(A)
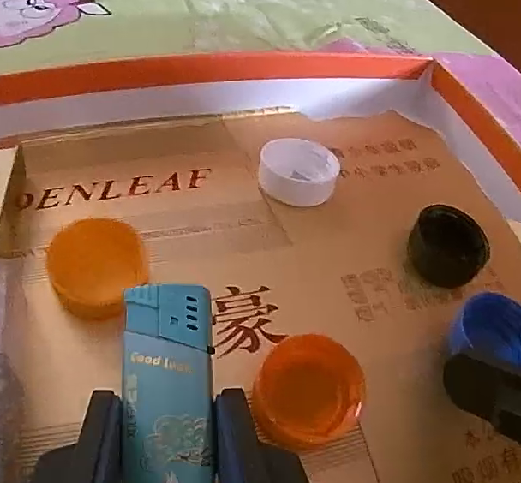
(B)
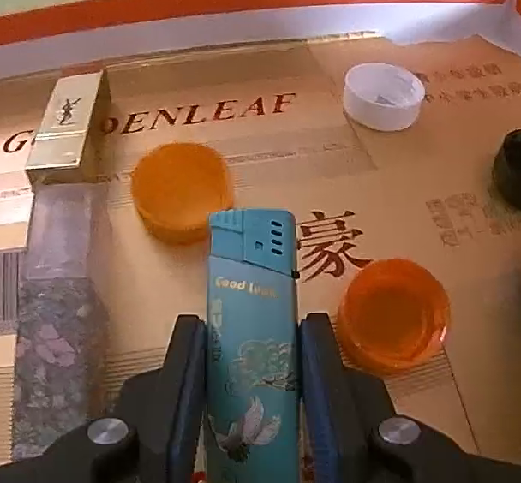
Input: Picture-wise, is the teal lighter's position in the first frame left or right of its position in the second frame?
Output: left
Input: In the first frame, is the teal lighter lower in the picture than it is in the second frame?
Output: yes
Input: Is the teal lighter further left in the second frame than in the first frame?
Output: no
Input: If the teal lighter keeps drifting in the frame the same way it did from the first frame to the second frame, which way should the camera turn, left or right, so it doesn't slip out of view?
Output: right
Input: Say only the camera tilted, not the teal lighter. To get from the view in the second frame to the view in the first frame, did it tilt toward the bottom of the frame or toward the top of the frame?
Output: toward the top of the frame
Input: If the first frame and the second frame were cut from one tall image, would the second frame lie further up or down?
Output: down
